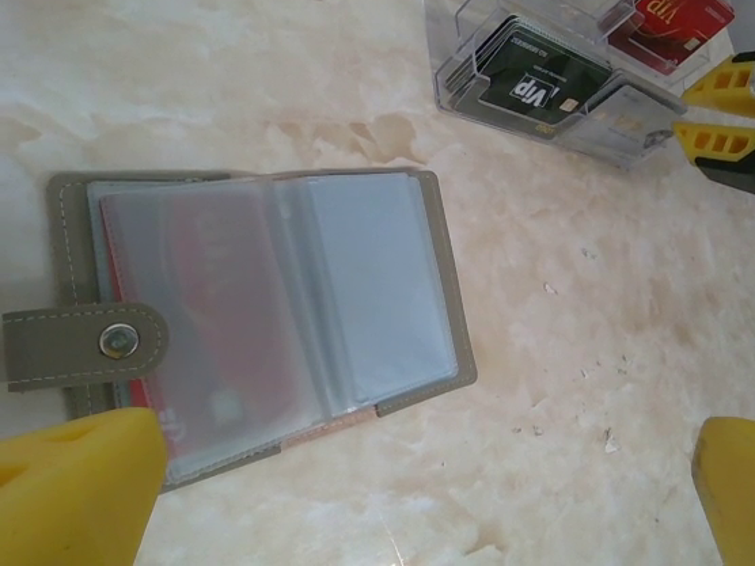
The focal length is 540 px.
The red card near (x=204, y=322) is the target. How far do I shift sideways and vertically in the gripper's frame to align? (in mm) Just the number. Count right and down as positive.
(-75, 29)
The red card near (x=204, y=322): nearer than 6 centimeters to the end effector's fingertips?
No
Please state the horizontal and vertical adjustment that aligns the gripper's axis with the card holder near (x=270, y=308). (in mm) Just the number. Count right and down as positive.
(-57, 33)
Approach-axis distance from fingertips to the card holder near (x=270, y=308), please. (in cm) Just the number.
9.4
